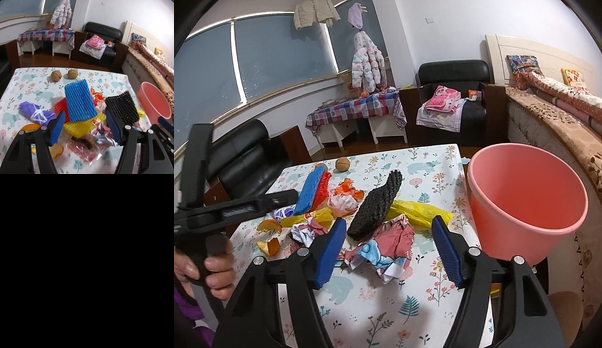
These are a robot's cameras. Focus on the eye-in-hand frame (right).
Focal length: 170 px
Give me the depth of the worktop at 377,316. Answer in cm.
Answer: 12.0 cm, roughly.
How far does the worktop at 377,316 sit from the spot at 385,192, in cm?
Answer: They're about 14.4 cm apart.
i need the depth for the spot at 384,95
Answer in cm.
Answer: Around 139.8 cm.
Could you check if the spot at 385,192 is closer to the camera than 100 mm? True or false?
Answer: False
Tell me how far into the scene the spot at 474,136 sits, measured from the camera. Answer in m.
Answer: Close to 1.210 m.
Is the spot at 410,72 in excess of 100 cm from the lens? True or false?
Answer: True
